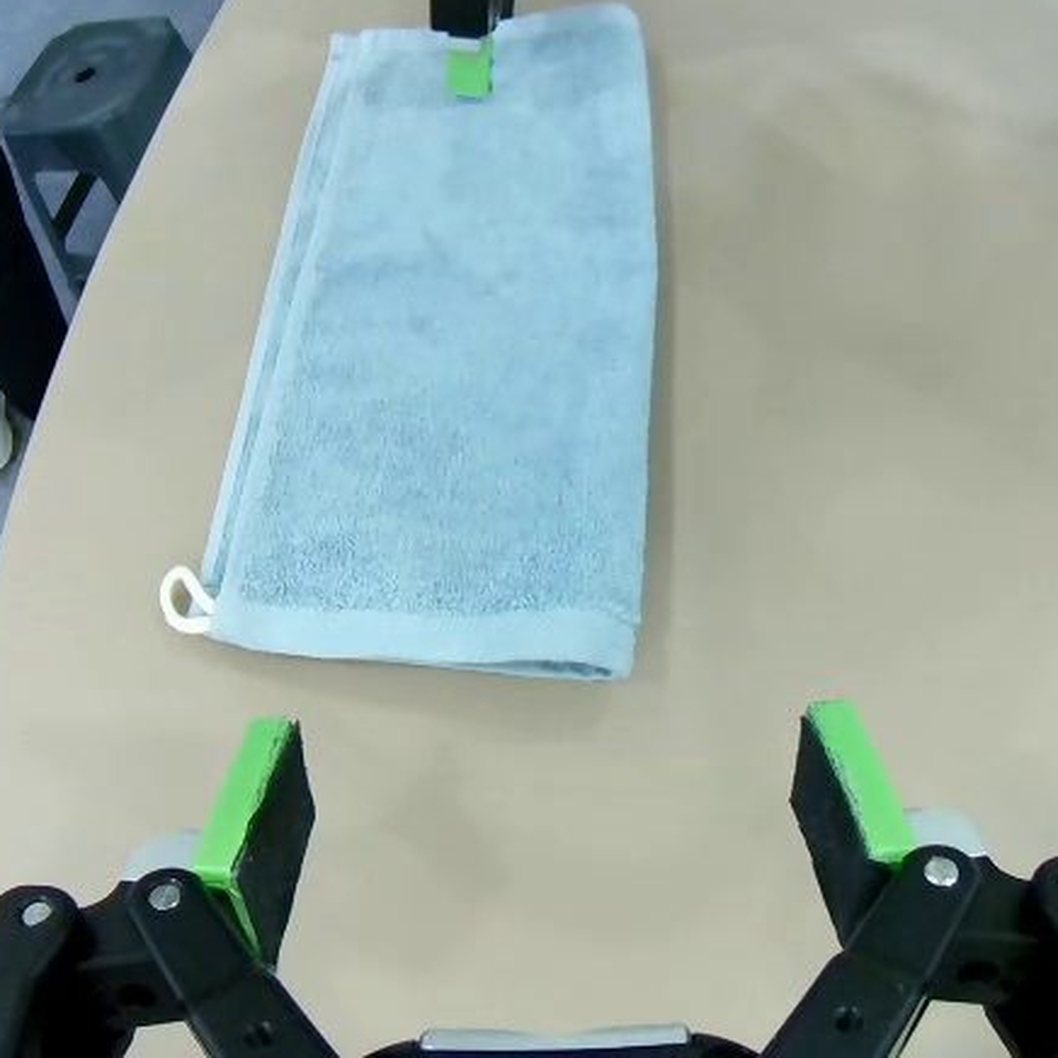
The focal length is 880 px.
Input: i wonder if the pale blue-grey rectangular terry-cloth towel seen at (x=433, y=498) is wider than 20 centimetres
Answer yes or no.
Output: No
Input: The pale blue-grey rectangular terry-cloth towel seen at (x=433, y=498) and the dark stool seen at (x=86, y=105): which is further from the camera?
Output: The dark stool
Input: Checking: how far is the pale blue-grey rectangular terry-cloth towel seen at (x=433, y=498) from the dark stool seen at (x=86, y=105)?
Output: About 44.7 inches
